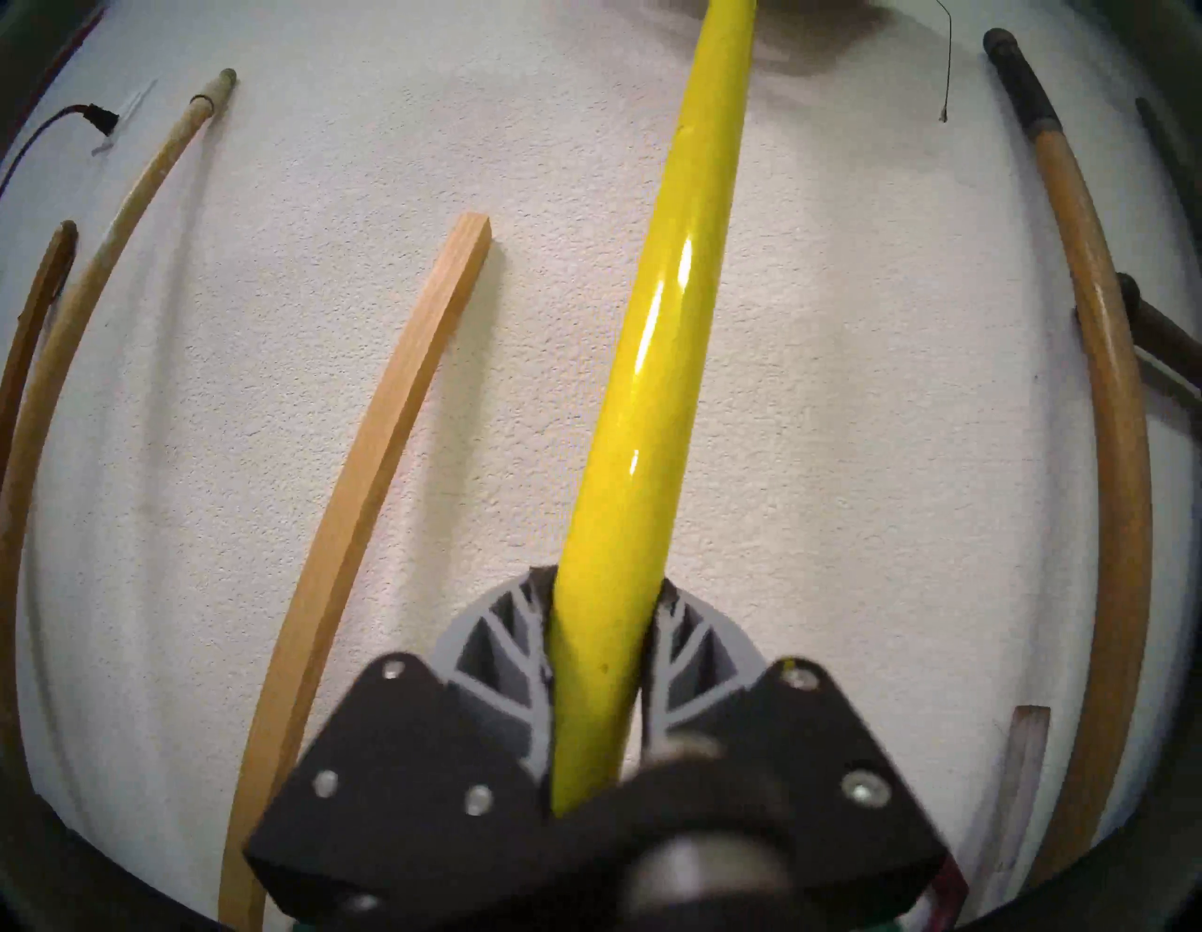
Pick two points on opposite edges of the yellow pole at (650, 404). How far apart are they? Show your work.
True size: about 2.3 cm
Edge pixels: (605, 394), (694, 415)
Size in the image = sqrt((694 - 605)^2 + (415 - 394)^2) = 91 px
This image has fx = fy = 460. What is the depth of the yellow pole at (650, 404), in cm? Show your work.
Depth = focal length * true size / size in the image = 460 * 2.3 / 91 = 11.6 cm
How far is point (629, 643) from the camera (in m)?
0.105
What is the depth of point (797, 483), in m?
0.259
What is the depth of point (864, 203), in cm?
29.0
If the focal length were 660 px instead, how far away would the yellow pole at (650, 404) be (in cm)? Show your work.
Depth = focal length * true size / size in the image = 660 * 2.3 / 91 = 16.7 cm
